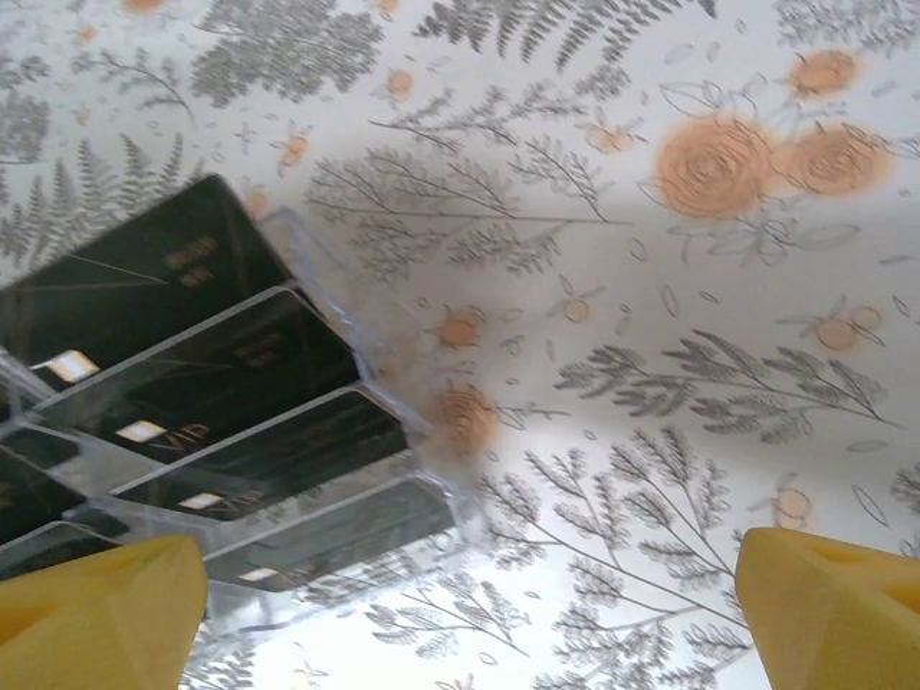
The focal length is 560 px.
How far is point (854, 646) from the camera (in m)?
0.068
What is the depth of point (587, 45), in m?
0.252
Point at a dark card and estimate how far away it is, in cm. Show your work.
Position in the image: (342, 434)
Opposite edges: (167, 508), (389, 415)
Size in the image = sqrt((389 - 167)^2 + (508 - 415)^2) = 241 px
Actual size: about 8.3 cm
Depth = focal length * actual size / size in the image = 560 * 8.3 / 241 = 19.3 cm
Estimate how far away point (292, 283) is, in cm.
15.4
